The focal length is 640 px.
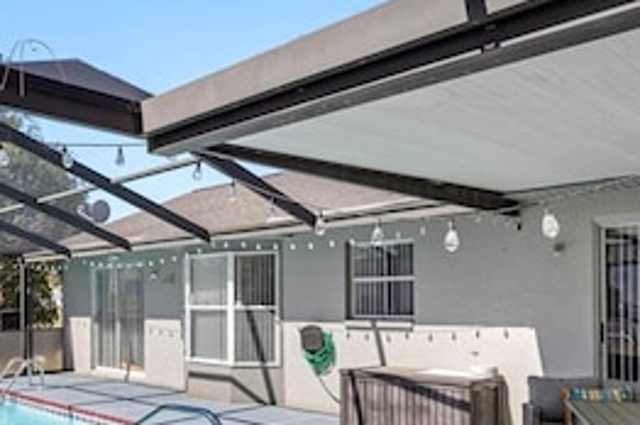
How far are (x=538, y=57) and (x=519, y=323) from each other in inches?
204

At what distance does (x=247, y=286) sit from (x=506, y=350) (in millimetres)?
4784

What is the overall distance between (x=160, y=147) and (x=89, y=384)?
9.42 metres

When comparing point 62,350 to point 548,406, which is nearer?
point 548,406

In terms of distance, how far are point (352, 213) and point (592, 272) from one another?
303cm

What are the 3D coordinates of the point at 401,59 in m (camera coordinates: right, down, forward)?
(0.41, -0.78, 3.54)

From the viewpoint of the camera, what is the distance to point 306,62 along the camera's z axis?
378 centimetres

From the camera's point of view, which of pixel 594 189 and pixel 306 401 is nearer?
pixel 594 189

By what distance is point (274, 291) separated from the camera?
35.3ft

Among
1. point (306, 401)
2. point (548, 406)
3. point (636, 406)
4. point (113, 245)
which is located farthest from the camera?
point (113, 245)

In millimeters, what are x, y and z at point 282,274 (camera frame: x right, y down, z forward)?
(-667, 1085, 10577)

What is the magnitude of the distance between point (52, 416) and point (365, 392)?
548 centimetres

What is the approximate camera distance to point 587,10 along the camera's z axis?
2883 millimetres

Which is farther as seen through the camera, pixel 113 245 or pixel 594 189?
pixel 113 245

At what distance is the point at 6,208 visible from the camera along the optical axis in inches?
474

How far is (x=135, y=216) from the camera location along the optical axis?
46.7ft

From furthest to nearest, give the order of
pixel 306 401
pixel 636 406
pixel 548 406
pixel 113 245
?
pixel 113 245 > pixel 306 401 > pixel 548 406 > pixel 636 406

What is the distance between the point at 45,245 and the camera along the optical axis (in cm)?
1382

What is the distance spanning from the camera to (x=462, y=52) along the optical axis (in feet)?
10.8

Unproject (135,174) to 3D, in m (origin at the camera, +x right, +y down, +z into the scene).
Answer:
(-2.51, -0.48, 8.51)

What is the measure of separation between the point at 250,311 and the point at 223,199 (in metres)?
2.60

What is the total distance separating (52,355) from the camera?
14868 mm

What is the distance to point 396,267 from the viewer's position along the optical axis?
31.0 ft
